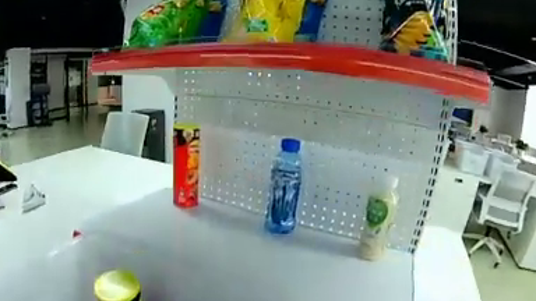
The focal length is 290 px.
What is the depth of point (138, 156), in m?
1.840
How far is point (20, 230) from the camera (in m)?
0.828
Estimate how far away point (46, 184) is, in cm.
125.1
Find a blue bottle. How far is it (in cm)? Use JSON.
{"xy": [286, 167], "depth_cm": 60.3}
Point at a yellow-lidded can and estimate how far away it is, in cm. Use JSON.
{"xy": [119, 291], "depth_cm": 36.9}
